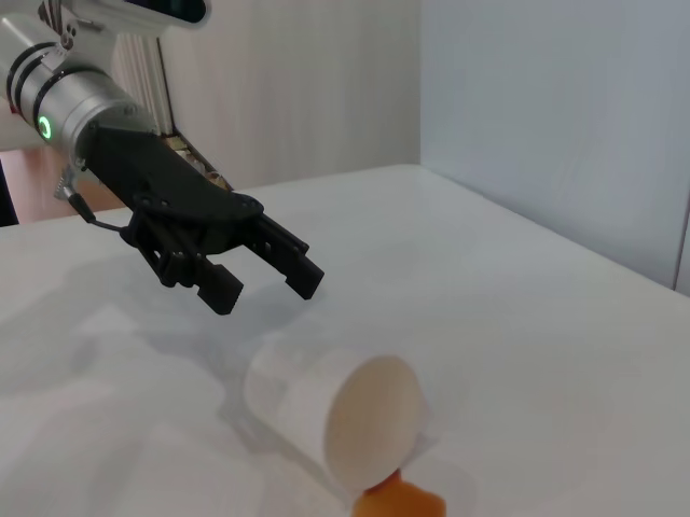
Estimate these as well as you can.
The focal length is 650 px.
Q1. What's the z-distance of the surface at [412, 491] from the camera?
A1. 32.6 cm from the camera.

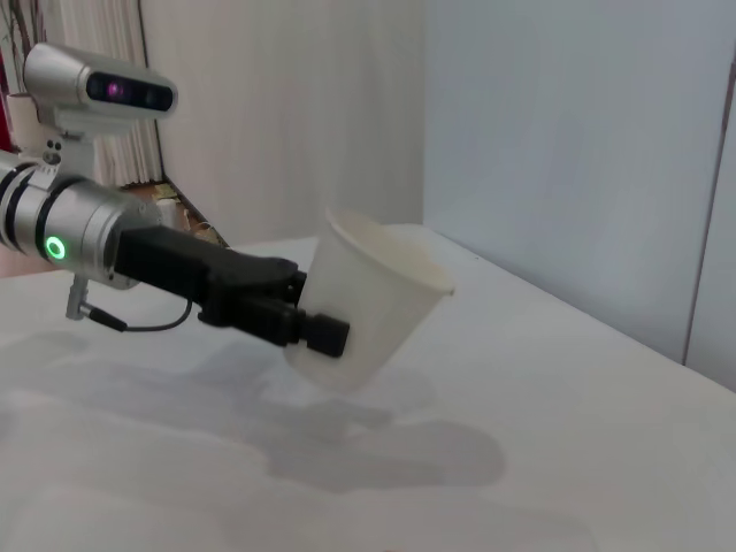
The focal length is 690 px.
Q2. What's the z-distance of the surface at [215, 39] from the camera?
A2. 182.3 cm from the camera.

